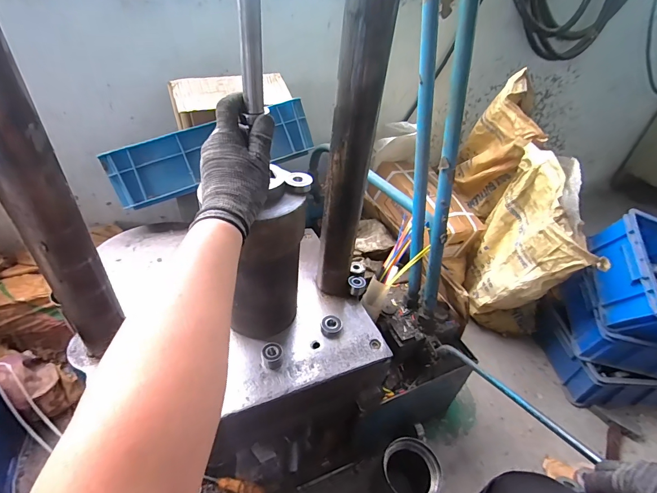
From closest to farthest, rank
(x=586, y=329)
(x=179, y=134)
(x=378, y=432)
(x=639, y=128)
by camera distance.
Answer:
(x=179, y=134)
(x=378, y=432)
(x=586, y=329)
(x=639, y=128)

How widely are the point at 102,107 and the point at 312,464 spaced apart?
3.375ft

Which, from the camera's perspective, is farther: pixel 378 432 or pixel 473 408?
pixel 473 408

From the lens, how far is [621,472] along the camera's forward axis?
1.144ft

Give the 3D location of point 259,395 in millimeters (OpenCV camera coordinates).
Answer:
(-104, 224, 522)

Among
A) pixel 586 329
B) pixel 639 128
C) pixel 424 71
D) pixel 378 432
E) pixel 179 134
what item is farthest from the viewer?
pixel 639 128

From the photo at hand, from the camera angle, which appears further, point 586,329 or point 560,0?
point 560,0

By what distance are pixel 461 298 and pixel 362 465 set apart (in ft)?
1.613

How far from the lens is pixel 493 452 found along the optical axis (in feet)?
3.059

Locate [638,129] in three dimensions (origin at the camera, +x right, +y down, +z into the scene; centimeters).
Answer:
(191.7, -72.2, 214.7)

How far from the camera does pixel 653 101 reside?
6.538 ft

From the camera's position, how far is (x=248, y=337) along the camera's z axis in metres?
0.589

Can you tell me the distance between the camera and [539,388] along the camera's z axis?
112.1 centimetres

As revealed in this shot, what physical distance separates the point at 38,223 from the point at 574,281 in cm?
133.2

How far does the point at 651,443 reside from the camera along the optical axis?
100.6cm

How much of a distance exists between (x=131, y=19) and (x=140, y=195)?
42.5 centimetres

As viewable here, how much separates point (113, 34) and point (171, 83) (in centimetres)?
23.1

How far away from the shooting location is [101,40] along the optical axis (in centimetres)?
81.0

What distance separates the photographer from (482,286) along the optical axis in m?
1.111

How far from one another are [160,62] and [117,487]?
95.9cm

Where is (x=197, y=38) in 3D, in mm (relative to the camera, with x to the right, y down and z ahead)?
(-322, -512, 856)

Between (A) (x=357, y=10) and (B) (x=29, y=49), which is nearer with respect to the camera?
(A) (x=357, y=10)

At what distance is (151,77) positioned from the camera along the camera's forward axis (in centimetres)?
88.4
